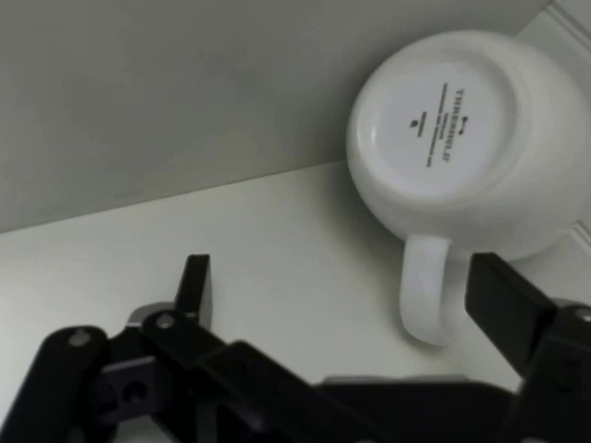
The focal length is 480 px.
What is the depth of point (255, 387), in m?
0.085
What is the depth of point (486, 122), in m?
0.170
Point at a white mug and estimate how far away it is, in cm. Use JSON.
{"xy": [481, 149], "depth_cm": 17.0}
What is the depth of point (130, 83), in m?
0.124
